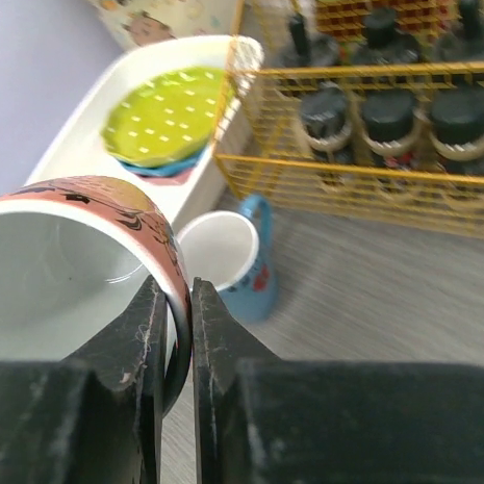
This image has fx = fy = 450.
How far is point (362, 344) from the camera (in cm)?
39.6
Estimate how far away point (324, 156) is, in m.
0.402
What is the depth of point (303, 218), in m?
0.494
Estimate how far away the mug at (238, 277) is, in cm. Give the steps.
Real span ≈ 10.9 cm
Opposite edges: (220, 211), (250, 321)
Span in the image = √((250 − 220)² + (321 − 211)²) = 114 px
Depth = focal length × real span / span in the image = 450 × 10.9 / 114 = 43.0 cm
